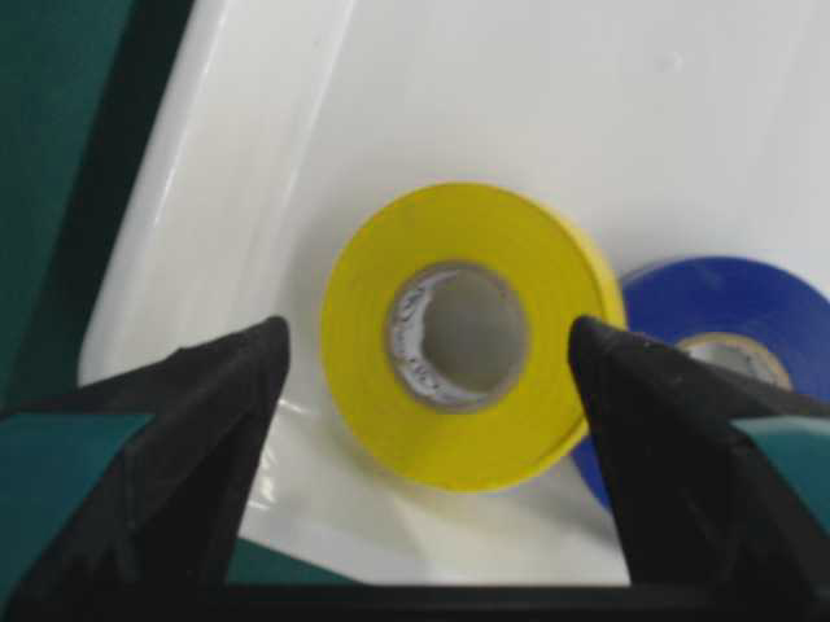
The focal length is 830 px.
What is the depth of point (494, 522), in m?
0.214
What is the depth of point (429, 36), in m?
0.224
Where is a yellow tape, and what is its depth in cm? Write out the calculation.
Pixel: (454, 428)
Edge pixels: (408, 481), (517, 195)
Size in pixels = √((517 - 408)² + (481 - 195)²) = 306 px
Actual size ≈ 7.3 cm
Depth = focal length × actual size / size in pixels = 830 × 7.3 / 306 = 19.8 cm
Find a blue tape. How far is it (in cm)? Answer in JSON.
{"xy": [741, 290], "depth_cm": 20.0}
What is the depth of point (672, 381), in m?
0.119
